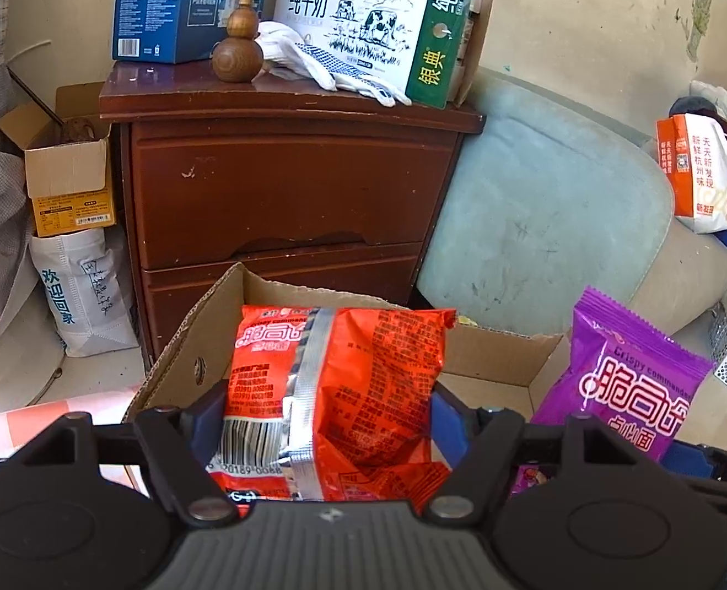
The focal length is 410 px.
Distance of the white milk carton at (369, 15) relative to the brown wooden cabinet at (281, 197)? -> 27.5 centimetres
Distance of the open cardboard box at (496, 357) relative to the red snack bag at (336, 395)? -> 25.2 centimetres
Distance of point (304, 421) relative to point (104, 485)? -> 6.4 centimetres
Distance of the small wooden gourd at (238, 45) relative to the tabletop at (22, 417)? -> 40.0 centimetres
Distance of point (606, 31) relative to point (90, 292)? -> 157.4 centimetres
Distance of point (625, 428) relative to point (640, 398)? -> 1.4 centimetres
